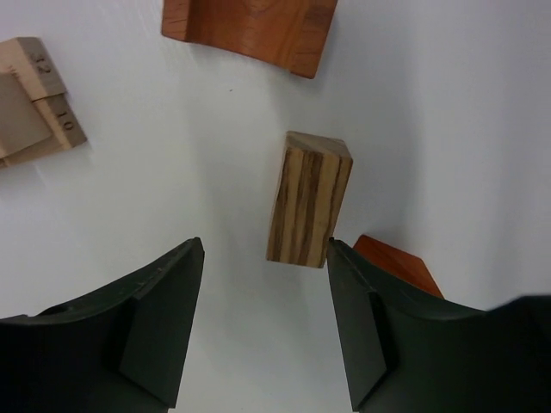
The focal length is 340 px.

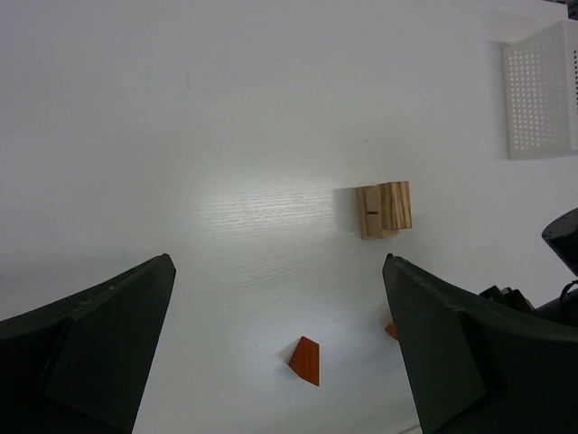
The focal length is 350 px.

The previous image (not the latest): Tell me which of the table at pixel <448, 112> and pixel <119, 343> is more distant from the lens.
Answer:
table at pixel <448, 112>
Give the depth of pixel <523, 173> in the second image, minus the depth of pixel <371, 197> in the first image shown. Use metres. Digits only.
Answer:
0.460
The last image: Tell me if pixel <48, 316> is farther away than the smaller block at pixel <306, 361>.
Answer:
no
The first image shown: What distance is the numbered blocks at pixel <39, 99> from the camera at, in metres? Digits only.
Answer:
0.153
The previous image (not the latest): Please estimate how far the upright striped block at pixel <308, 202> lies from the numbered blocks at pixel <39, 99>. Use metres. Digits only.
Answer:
0.132
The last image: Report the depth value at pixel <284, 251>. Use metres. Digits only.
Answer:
0.459
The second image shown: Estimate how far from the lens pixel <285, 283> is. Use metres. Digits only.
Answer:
0.459
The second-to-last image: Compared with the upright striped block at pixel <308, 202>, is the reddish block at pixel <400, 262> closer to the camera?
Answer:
no
